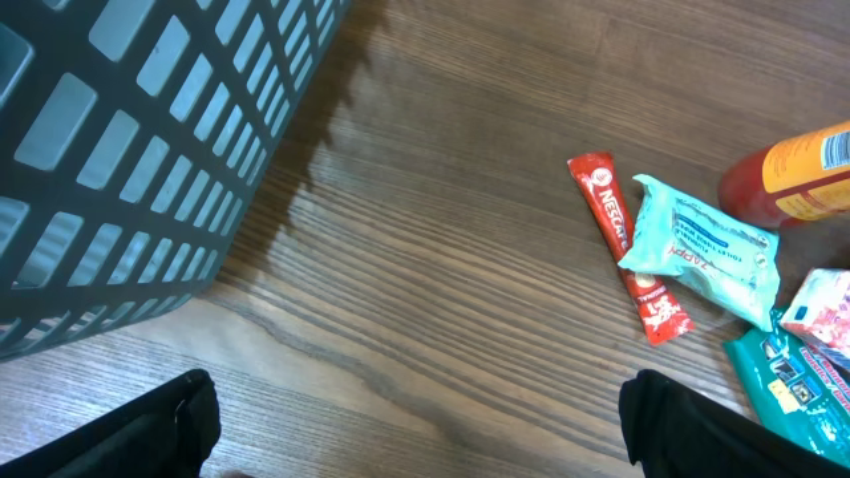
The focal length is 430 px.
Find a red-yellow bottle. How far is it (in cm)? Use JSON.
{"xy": [797, 179], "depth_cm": 27.6}
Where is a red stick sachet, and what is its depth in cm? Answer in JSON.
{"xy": [624, 239], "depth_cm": 32.0}
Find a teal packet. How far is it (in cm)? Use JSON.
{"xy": [703, 246], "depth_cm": 30.4}
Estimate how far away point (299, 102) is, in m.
0.336
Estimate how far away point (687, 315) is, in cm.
31.7
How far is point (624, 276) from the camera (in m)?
0.327
